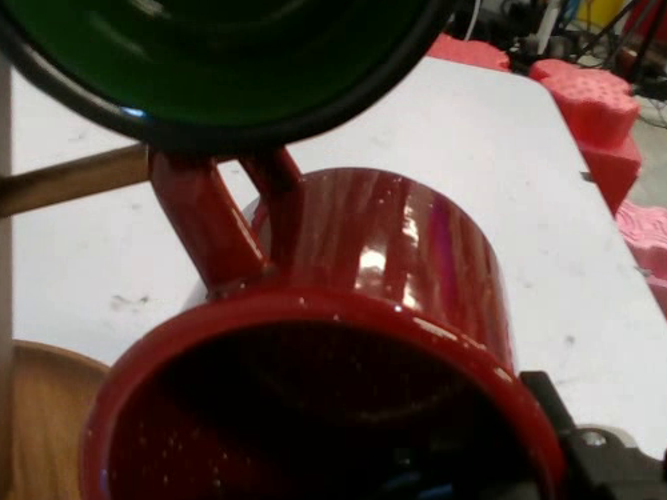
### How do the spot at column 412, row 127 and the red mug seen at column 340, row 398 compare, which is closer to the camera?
red mug seen at column 340, row 398

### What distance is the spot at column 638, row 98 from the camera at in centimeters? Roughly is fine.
256

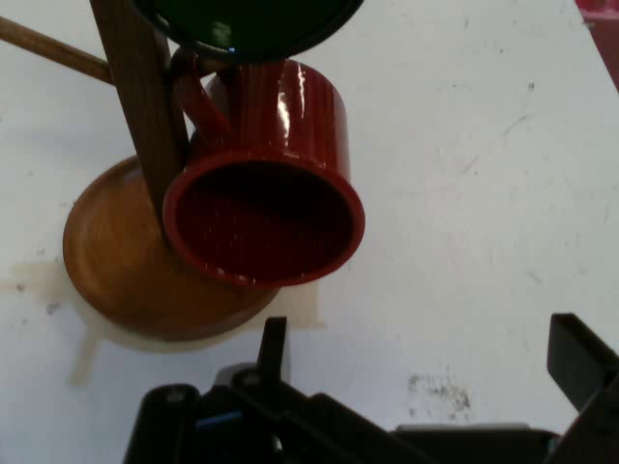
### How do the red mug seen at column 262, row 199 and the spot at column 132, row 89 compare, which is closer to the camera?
spot at column 132, row 89

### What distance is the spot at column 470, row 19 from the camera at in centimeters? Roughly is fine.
55

